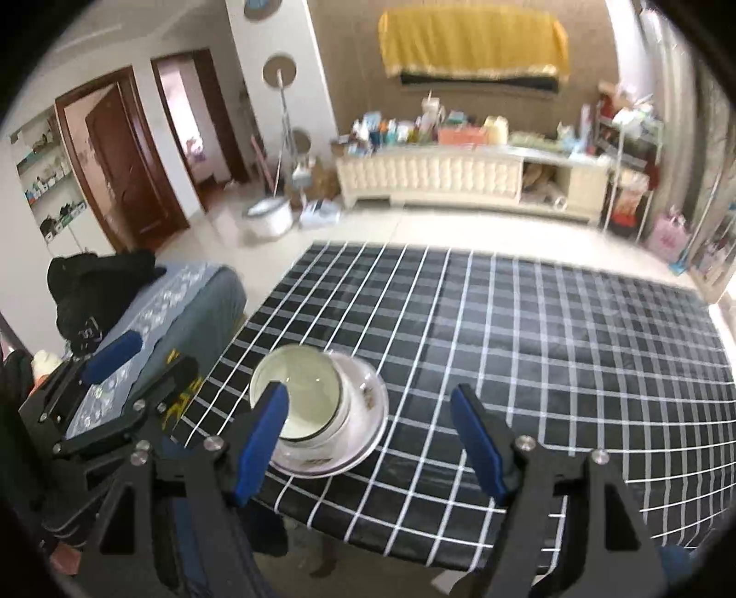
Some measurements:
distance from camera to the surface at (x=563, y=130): 1.144m
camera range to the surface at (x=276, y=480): 0.309m
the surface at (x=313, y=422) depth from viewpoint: 0.263m
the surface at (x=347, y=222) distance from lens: 1.678m
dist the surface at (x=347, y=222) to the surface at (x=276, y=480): 1.573m
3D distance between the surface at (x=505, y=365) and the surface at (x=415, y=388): 0.139m
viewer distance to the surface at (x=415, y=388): 0.383m
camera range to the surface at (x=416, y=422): 0.346m
